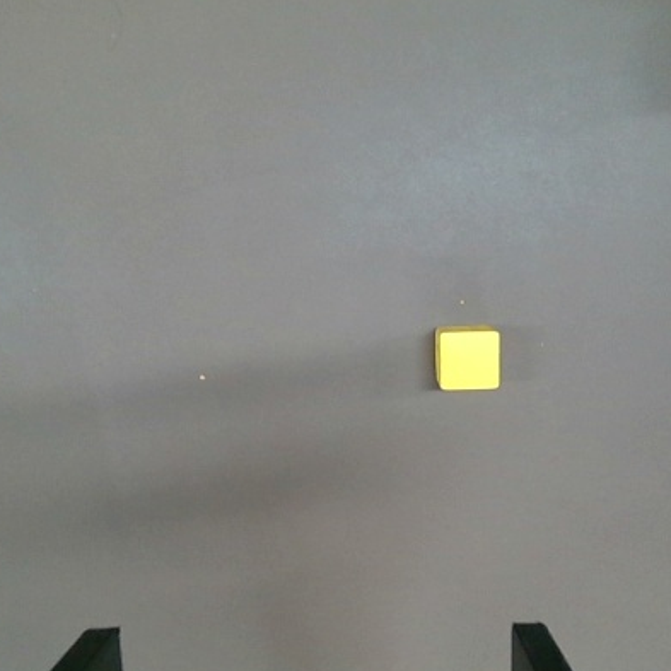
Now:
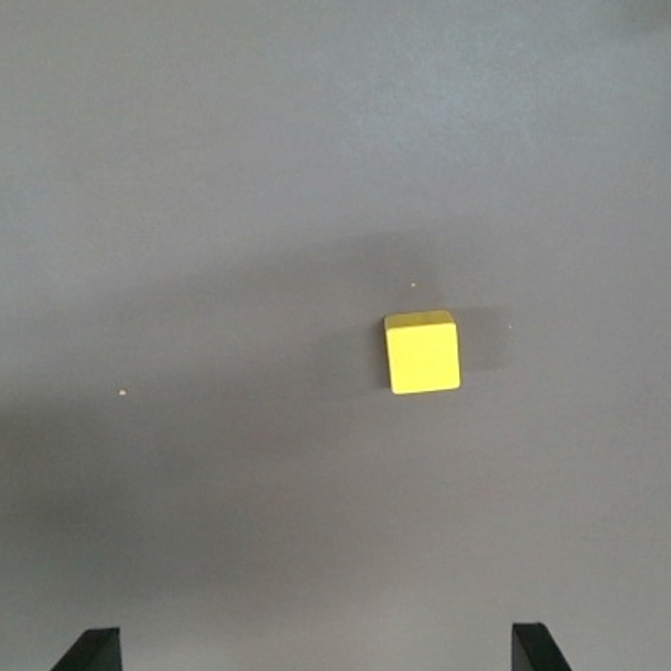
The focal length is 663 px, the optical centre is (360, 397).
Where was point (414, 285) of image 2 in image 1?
[462, 302]
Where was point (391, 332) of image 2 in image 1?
[443, 335]
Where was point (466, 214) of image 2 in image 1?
[511, 245]
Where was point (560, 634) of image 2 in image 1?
[564, 633]
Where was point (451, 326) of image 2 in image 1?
[495, 334]
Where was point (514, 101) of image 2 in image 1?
[557, 156]
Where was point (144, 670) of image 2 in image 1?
[184, 641]
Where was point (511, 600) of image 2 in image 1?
[528, 598]
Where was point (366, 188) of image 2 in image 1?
[429, 218]
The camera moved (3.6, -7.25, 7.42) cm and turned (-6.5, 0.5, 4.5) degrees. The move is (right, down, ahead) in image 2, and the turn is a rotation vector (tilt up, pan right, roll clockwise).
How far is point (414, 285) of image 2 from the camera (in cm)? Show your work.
In image 1: (462, 302)
Lens distortion: small
With the camera's turn undone = (462, 302) rotated by (6.5, -0.5, -4.5) degrees = (448, 216)
Disparity in y = 216 - 285 = -69 px
Pixels from centre = 216 - 397 = -181 px
Depth = (focal length · move down - pixels from centre · move ahead) / disparity = (663 · (-7.25) - (-181) · 7.42) / (-69) = (-4806.75 - (-1343.02)) / (-69) = -3463.73 / (-69) = 50.2 cm
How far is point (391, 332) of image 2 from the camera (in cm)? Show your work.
In image 1: (443, 335)
Lens distortion: small
With the camera's turn undone = (443, 335) rotated by (6.5, -0.5, -4.5) degrees = (430, 252)
Disparity in y = 252 - 332 = -80 px
Pixels from centre = 252 - 397 = -145 px
Depth = (focal length · move down - pixels from centre · move ahead) / disparity = (663 · (-7.25) - (-145) · 7.42) / (-80) = (-4806.75 - (-1075.9)) / (-80) = -3730.85 / (-80) = 46.6 cm
